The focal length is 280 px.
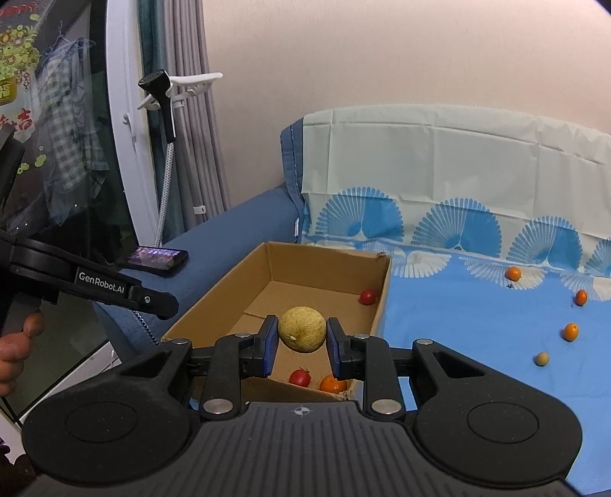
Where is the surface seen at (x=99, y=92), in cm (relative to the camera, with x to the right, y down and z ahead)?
(-99.4, -80.3, 95.4)

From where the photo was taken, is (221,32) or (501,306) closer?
(501,306)

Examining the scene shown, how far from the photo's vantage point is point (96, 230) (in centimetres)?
151.0

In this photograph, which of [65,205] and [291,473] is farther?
[65,205]

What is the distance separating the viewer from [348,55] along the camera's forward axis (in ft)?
2.64

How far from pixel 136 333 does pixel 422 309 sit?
1.843 ft

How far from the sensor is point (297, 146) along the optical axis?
0.87 metres

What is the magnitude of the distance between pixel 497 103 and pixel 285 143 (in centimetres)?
72.5

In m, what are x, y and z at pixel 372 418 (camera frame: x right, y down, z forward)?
(0.015, 0.036, 0.055)

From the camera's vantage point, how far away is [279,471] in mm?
39

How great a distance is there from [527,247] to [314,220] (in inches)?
26.36

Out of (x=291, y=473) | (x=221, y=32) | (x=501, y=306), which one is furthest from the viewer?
(x=221, y=32)

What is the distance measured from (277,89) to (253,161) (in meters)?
0.33

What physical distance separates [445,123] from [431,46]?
312mm

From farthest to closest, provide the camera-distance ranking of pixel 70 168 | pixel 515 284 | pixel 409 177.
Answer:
pixel 70 168 > pixel 409 177 > pixel 515 284

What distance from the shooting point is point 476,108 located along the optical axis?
0.62 m

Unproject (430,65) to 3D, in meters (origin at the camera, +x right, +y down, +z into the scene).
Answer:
(0.413, -0.619, 0.707)

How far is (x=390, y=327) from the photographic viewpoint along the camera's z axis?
0.55m

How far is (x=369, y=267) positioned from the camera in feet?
1.88

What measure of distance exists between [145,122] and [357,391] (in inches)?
48.74

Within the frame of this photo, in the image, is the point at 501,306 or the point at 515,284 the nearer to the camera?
the point at 501,306

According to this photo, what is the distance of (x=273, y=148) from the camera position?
110.0 centimetres

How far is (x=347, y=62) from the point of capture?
0.82m
